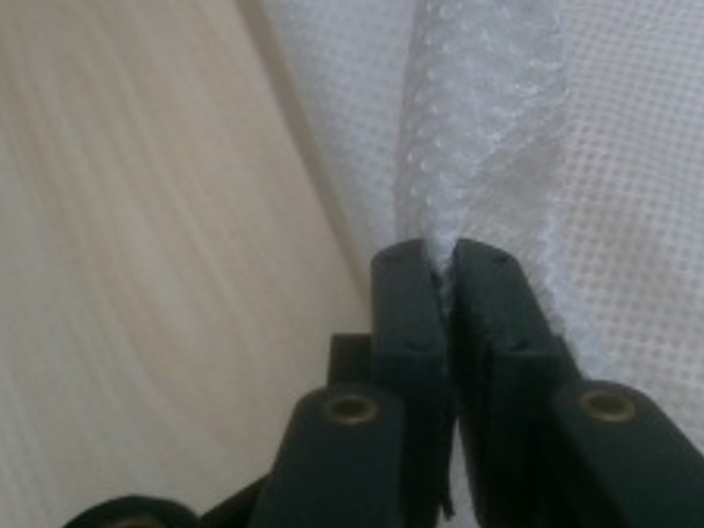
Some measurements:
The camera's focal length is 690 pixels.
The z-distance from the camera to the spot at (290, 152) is 19.3cm.
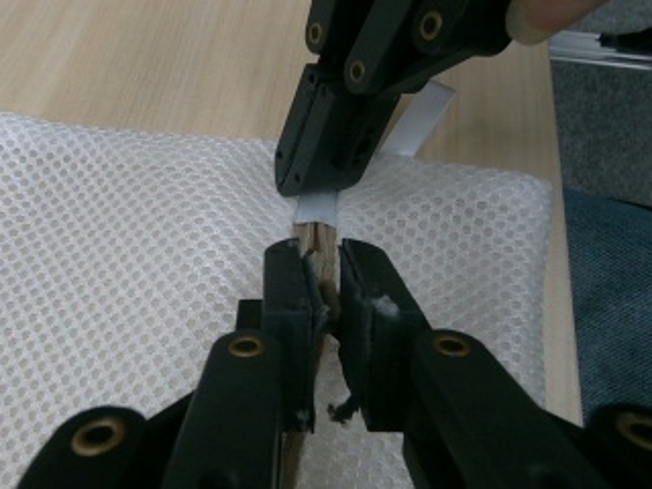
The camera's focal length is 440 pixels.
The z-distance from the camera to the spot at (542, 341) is 13.4cm.
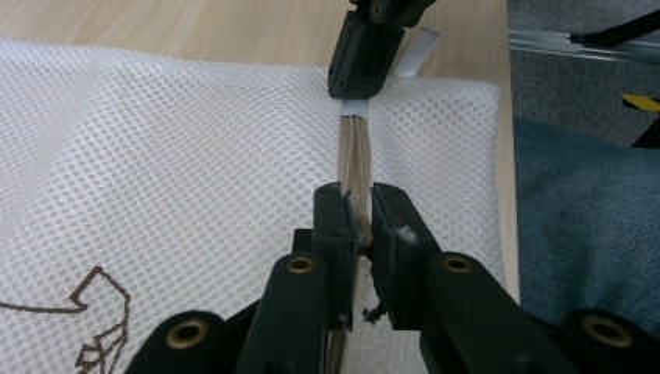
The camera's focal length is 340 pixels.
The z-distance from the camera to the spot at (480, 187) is 15.0cm.
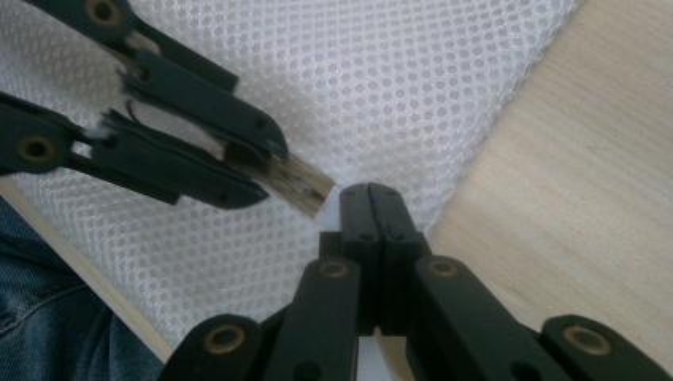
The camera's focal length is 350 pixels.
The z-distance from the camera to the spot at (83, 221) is 12.4cm.
